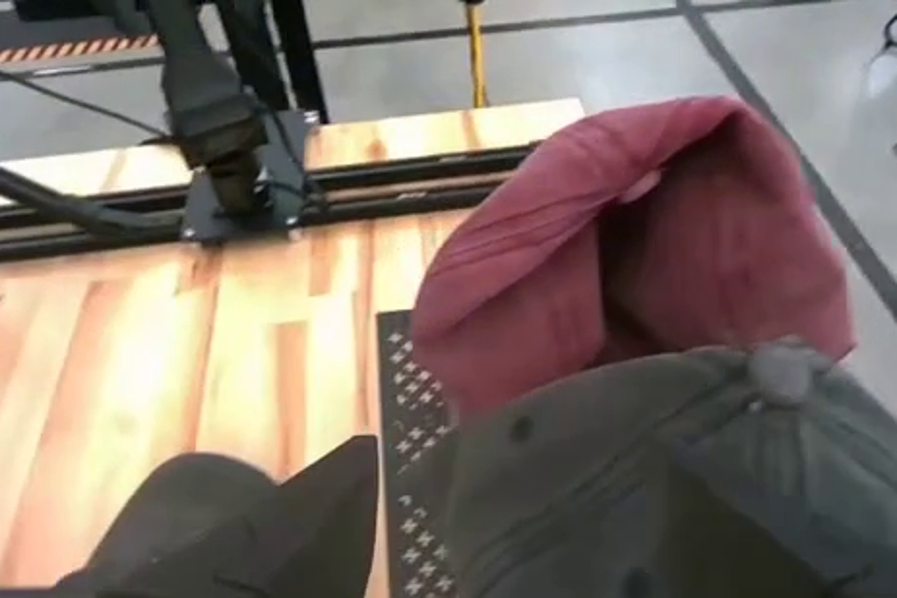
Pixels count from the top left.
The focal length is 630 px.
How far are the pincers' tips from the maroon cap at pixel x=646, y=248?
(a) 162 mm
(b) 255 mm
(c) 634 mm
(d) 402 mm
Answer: a
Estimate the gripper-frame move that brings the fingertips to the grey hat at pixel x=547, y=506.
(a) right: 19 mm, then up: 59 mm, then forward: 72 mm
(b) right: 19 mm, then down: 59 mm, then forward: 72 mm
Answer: b
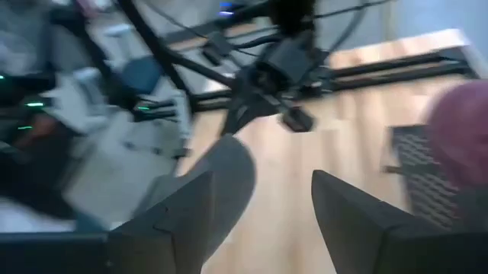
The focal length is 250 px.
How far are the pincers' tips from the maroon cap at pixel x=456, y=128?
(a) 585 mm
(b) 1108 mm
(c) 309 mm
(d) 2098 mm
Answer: c
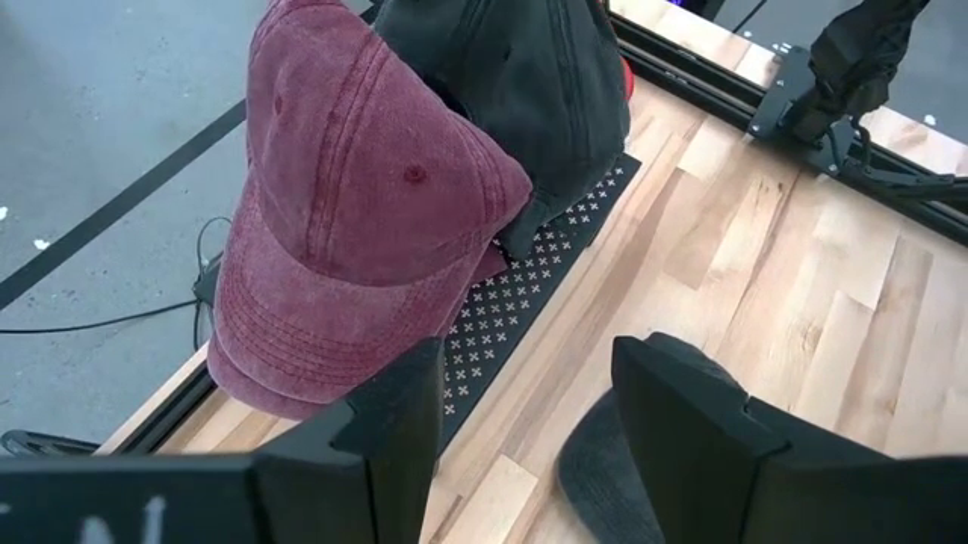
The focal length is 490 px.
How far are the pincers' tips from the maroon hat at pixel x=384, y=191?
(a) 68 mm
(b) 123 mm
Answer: b
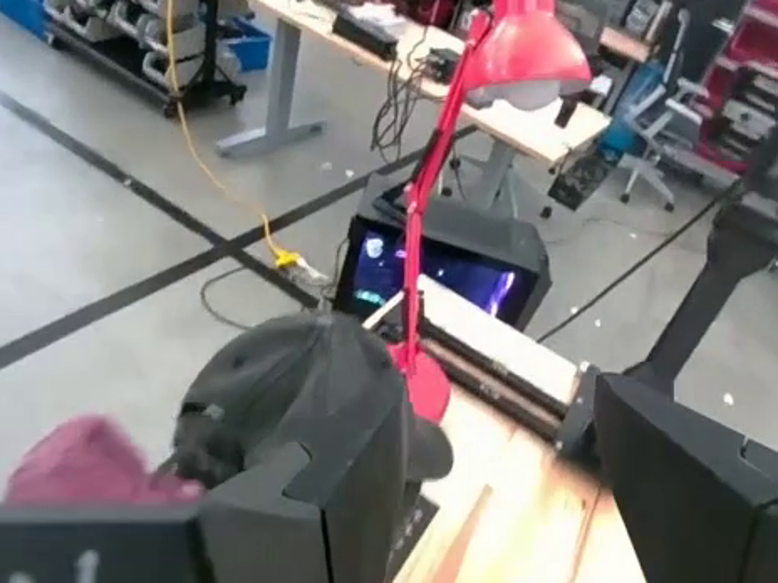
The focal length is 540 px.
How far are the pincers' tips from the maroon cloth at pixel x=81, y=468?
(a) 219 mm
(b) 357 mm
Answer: a
